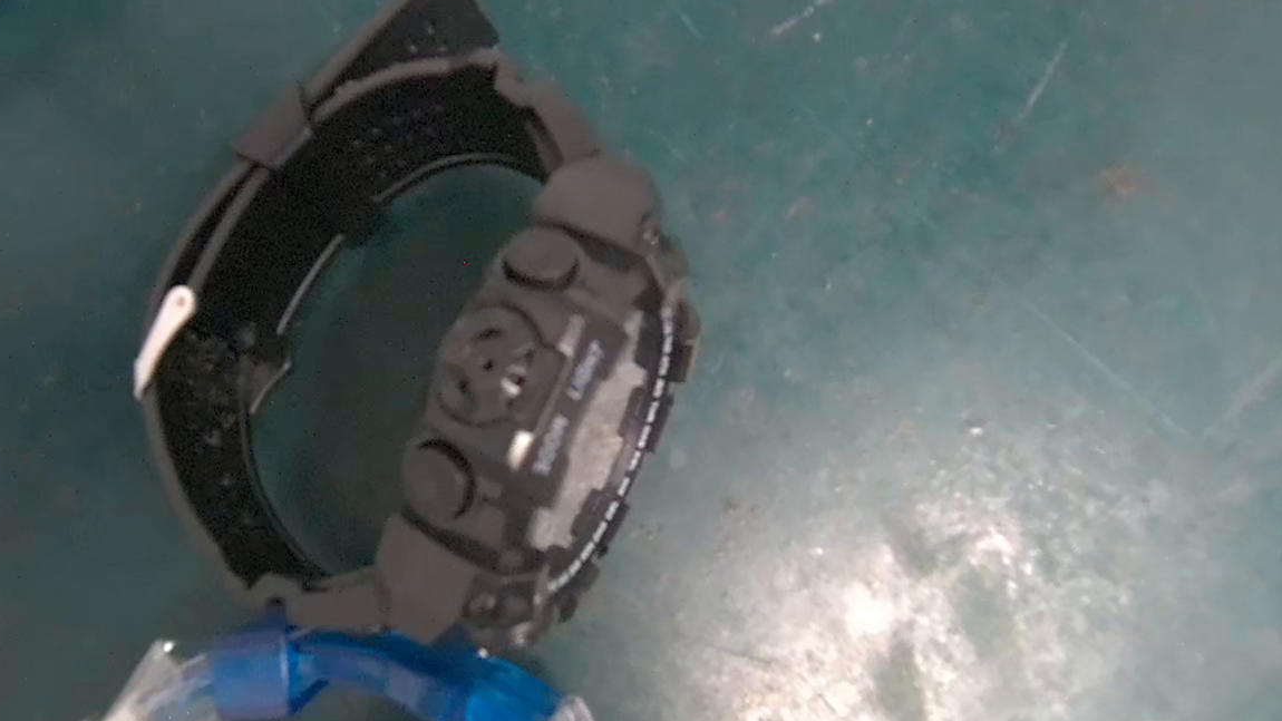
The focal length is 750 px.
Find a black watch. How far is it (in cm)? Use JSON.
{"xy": [566, 349], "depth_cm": 7.4}
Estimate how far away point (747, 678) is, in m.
0.118
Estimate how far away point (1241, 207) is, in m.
0.124
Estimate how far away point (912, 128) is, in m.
0.123
